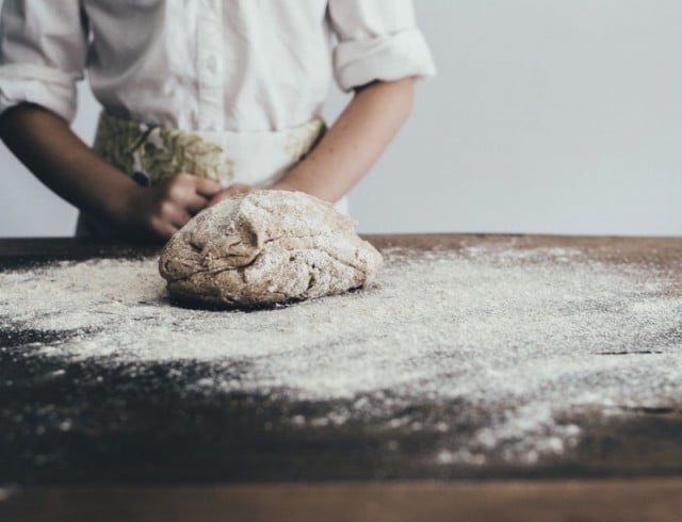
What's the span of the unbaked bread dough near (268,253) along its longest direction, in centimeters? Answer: Best guess, 23.5 centimeters.
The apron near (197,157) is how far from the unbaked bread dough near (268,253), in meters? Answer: My estimate is 0.462 meters.
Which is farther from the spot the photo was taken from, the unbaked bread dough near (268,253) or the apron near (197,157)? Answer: The apron, I'd say.
